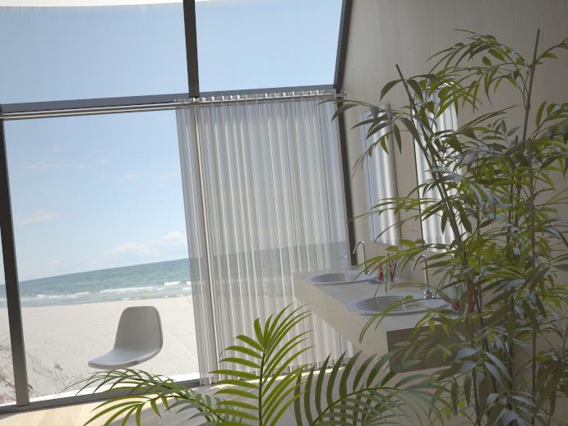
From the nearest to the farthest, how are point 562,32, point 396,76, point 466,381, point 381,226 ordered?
1. point 466,381
2. point 562,32
3. point 396,76
4. point 381,226

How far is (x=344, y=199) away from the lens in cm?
543

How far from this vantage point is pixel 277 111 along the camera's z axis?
17.8ft

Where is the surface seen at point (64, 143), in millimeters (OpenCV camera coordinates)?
(-4474, -1434, 15132)

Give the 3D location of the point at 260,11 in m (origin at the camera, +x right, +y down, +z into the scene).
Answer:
(-0.49, -4.31, 15.43)

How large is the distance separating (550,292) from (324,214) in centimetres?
356

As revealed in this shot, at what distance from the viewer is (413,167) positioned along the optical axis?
4.04 metres

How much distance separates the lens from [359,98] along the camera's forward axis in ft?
16.5

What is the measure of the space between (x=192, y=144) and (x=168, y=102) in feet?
1.17

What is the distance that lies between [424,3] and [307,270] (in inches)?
94.1

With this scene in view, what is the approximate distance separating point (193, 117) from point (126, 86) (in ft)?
34.8

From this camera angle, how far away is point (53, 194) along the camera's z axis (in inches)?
594

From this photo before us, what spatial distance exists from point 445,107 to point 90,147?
1432 cm

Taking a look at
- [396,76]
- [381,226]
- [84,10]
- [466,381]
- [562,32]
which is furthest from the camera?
[84,10]

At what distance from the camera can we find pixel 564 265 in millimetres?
1496

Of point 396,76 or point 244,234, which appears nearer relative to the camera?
point 396,76

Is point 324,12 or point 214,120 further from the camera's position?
point 324,12

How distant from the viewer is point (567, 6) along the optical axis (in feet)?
7.63

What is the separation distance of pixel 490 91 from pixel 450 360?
1698 millimetres

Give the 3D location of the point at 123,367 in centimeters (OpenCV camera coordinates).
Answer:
(-100, 97, 467)

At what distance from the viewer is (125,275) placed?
50.6ft

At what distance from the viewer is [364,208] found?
519 centimetres

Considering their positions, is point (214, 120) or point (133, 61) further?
point (133, 61)
